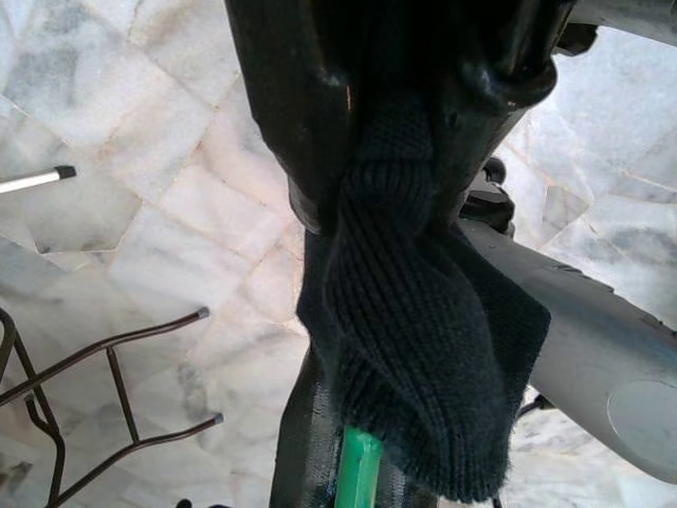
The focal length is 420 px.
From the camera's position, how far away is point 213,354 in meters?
1.163

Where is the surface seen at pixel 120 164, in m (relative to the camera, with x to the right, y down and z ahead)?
(-0.452, -0.203, 0.883)

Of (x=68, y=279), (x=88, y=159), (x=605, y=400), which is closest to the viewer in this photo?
(x=605, y=400)

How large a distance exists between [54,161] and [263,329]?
1.966 ft

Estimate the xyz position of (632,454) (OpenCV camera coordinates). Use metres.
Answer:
(0.187, 0.122, 0.266)

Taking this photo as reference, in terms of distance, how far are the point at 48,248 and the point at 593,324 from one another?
1.119 meters

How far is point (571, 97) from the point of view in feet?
2.420

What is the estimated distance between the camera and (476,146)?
62 millimetres

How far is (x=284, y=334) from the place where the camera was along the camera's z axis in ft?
3.638

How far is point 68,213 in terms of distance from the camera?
3.113 feet

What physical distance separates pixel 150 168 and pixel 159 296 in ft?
1.105

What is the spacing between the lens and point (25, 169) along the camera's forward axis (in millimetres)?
904

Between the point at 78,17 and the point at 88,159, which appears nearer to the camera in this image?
the point at 78,17

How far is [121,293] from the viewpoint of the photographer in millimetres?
1058

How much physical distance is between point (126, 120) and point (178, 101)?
0.118m

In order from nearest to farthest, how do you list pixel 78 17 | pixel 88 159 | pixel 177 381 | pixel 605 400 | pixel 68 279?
pixel 605 400, pixel 78 17, pixel 88 159, pixel 68 279, pixel 177 381

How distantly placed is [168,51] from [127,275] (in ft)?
1.742

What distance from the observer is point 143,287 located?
1.045 m

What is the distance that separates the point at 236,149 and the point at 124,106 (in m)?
0.229

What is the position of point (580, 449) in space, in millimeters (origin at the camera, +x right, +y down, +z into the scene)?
(703, 541, 1218)

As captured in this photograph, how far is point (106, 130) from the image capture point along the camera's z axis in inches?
33.46

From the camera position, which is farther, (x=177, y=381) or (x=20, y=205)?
(x=177, y=381)

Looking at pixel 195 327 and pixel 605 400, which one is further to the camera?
pixel 195 327
